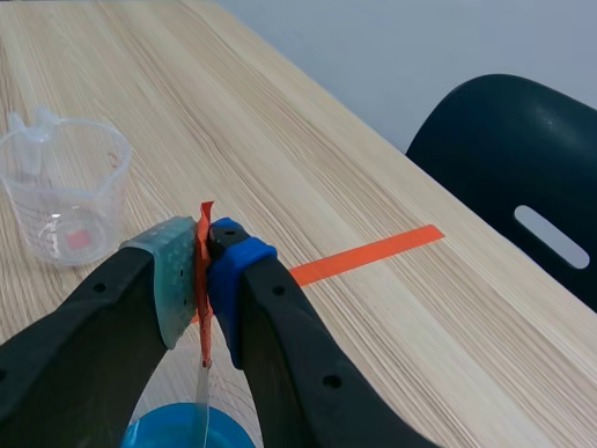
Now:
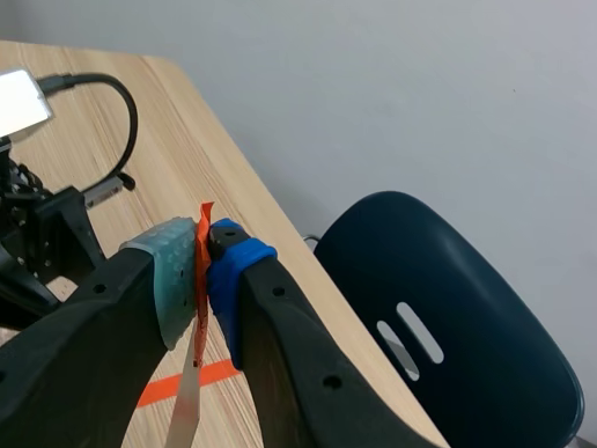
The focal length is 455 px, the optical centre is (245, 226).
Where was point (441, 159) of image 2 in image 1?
[535, 55]
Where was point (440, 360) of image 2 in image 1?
[584, 264]
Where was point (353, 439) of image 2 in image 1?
on the gripper
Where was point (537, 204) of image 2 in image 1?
out of view
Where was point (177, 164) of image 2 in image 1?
[231, 86]
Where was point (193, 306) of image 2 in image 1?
on the gripper
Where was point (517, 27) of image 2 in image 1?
out of view
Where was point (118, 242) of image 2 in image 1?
[175, 159]
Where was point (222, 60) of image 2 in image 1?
[265, 2]
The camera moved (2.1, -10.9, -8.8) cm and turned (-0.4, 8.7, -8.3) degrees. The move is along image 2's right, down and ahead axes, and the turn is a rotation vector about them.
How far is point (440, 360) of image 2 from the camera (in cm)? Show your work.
Match in image 1: (584, 264)
Lens distortion: too large to triangulate
Depth by eye ≈ 71.4 cm
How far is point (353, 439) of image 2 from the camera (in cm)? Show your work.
Match in image 1: it moves with the camera, so can't triangulate
Depth by eye ≈ 5.6 cm
